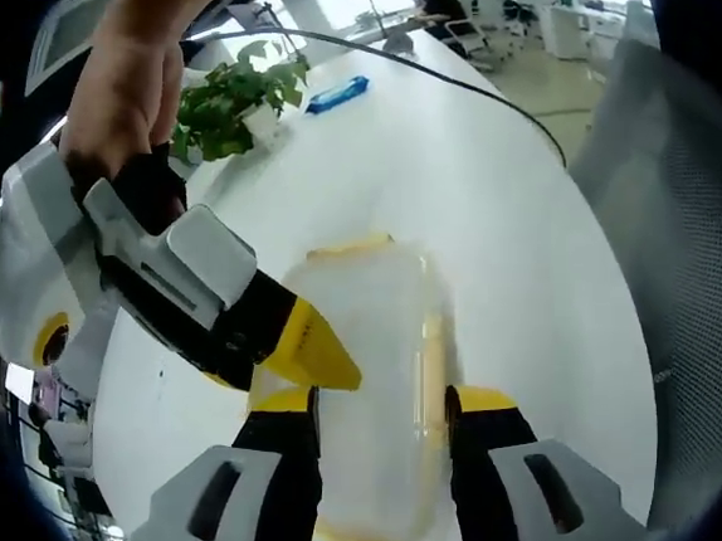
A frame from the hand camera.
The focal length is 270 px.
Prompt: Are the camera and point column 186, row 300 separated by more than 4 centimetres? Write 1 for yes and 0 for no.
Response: 1

